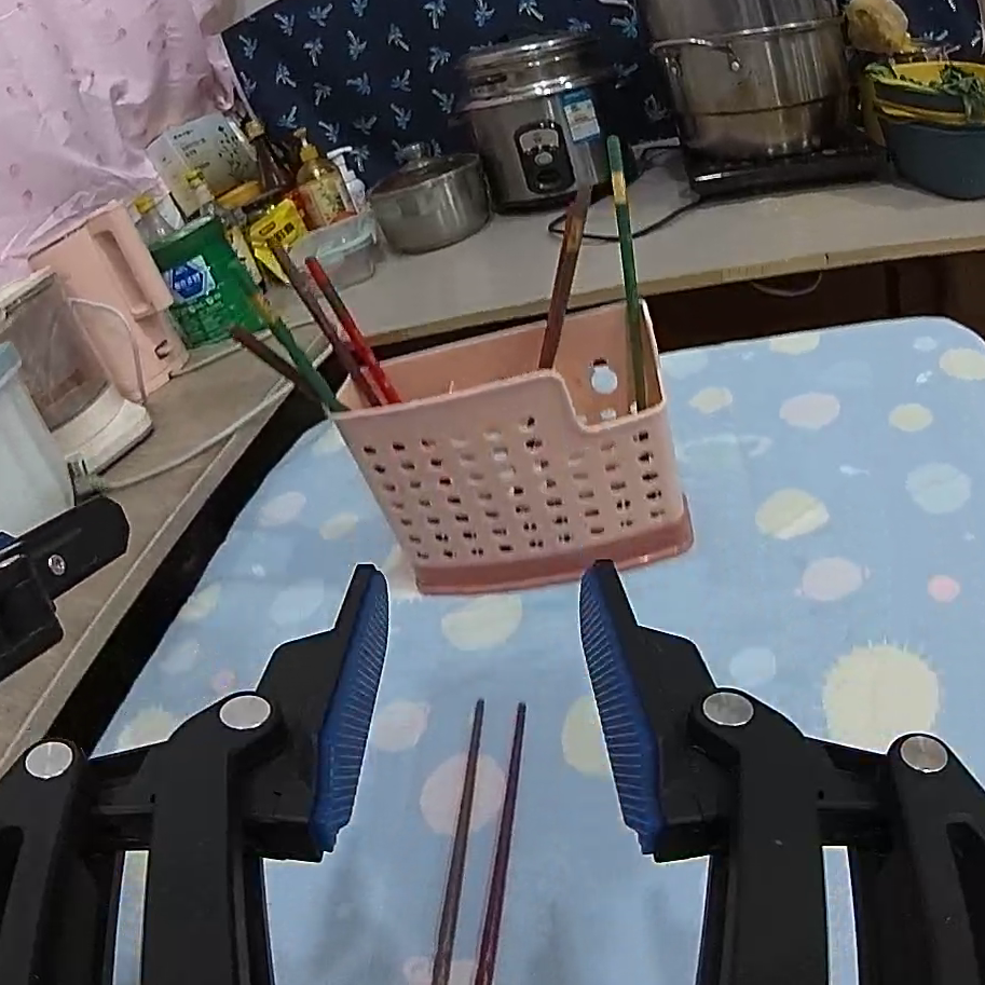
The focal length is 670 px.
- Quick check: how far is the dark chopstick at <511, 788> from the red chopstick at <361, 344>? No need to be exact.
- 0.27m
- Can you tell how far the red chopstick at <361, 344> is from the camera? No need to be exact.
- 0.41m
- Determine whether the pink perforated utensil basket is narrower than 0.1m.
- No
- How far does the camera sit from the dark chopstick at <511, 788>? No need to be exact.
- 0.30m
